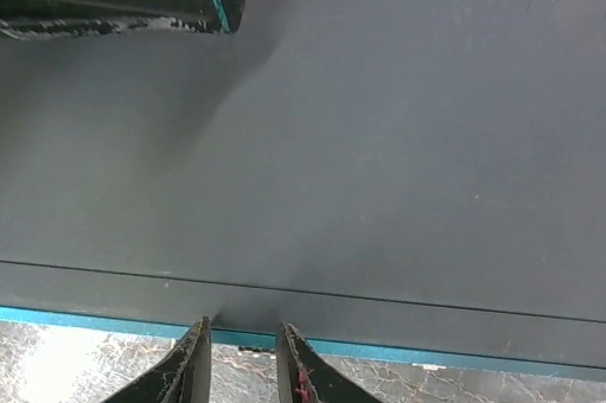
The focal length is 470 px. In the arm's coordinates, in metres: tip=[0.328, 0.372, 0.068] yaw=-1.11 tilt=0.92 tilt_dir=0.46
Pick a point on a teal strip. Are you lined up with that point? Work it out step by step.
Teal strip: at (221, 14)
Spot straight below the gripper: (243, 332)
Error right in the picture ~ -0.005 m
Error up in the picture ~ 0.089 m
Picture right, in the arm's axes = (cos(yaw), sin(yaw)) = (cos(-1.11), sin(-1.11)) = (0.445, -0.896)
Picture up, in the arm's axes = (-sin(yaw), cos(yaw)) = (0.896, 0.445)
Move = error right * picture right + error up * picture up = -0.005 * (0.445, -0.896) + 0.089 * (0.896, 0.445) = (0.078, 0.044) m
New position = tip + move = (0.328, 0.372) + (0.078, 0.044) = (0.406, 0.416) m
Distance to move = sqrt(0.078**2 + 0.044**2) = 0.090 m
Lined up (within 0.02 m)? 0.090 >= 0.02, so no
